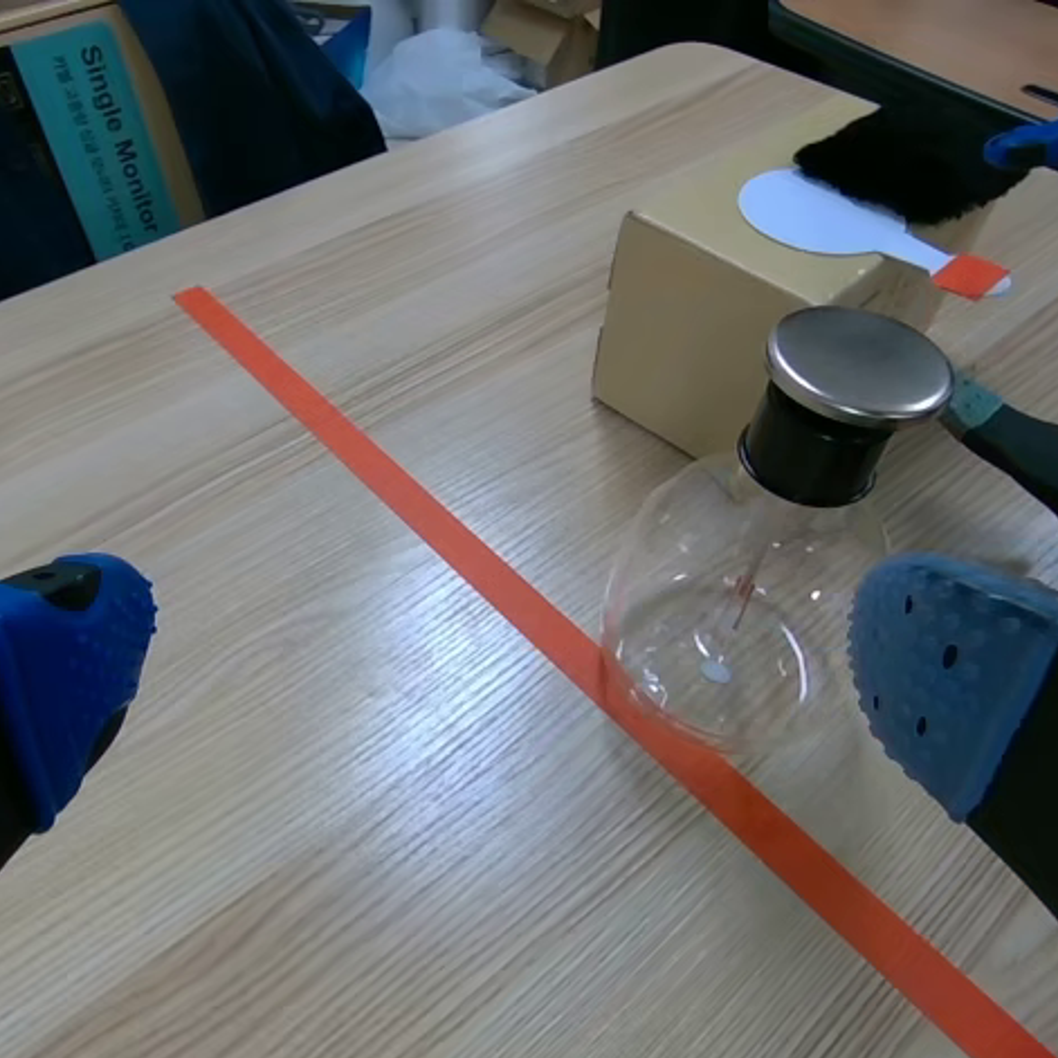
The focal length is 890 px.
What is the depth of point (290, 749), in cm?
32.9
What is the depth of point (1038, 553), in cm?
38.0
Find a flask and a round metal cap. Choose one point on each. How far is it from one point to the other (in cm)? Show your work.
Flask: at (744, 560), depth ≈ 27.9 cm
Round metal cap: at (854, 365), depth ≈ 22.9 cm
Gap in the image plane ≈ 5.2 cm
Depth gap = 27.9 - 22.9 = 5.0 cm
Total distance = √(gap in the image plane² + depth gap²) = √(5.2² + 5.0²) = 7.2 cm
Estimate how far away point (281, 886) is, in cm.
29.7
